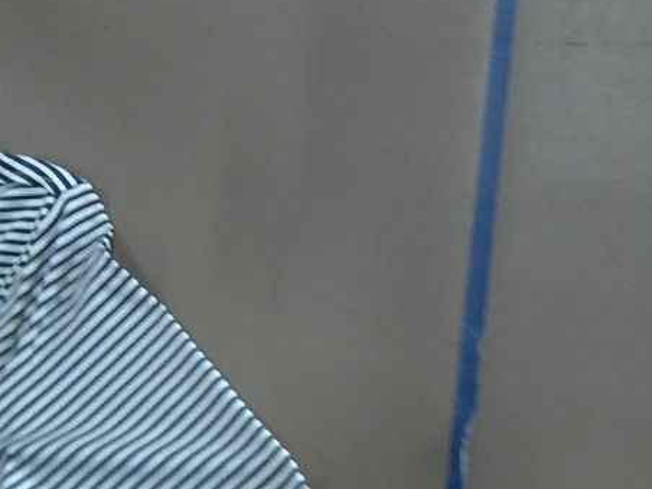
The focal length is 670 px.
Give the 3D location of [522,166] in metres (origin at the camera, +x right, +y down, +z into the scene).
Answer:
(0.091, -0.036, 0.309)

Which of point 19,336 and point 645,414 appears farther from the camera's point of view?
point 19,336

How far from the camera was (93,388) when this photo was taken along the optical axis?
12.62 inches

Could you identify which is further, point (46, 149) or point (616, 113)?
point (46, 149)

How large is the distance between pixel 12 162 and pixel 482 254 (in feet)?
0.816

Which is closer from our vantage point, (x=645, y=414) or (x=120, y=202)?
(x=645, y=414)

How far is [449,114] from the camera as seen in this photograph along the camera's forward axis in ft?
1.055

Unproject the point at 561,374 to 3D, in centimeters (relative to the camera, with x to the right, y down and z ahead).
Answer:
(10.1, 5.6, 28.4)

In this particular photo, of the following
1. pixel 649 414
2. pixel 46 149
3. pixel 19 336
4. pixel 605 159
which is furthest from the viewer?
pixel 46 149

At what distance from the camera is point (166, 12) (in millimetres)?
369

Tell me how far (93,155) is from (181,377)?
0.129 m

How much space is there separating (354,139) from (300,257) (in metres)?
0.064

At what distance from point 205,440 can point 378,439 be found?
8.0 cm

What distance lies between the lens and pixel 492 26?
0.329 meters

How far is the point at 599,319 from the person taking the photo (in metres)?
0.287

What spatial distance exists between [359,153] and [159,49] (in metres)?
0.128

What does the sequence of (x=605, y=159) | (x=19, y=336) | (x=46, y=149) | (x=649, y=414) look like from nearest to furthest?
(x=649, y=414) < (x=605, y=159) < (x=19, y=336) < (x=46, y=149)

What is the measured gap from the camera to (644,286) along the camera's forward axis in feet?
0.940

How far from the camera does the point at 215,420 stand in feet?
1.004

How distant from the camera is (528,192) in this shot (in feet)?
1.001

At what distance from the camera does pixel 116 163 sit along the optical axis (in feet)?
1.154

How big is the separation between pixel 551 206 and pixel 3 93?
0.299 metres

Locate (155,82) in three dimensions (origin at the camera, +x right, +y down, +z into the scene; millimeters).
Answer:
(-91, -86, 359)
